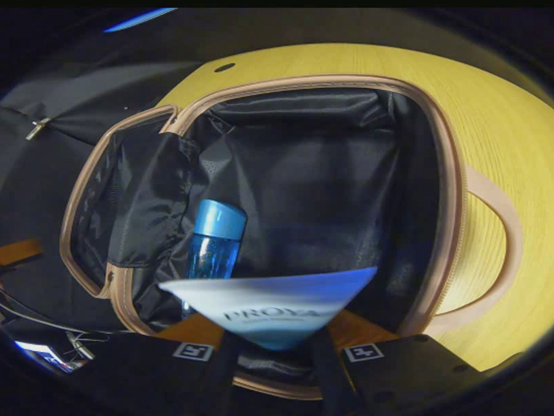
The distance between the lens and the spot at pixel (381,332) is 77 mm.
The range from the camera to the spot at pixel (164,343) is 60 mm.
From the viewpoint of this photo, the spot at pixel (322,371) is 54 mm away.
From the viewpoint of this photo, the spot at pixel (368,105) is 156 mm away.
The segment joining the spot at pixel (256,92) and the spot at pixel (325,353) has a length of 239 mm.
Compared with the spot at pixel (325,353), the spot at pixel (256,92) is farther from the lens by 109 mm.
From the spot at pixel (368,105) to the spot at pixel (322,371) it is 224 mm.
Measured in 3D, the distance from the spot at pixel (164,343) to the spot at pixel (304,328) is 67 mm.
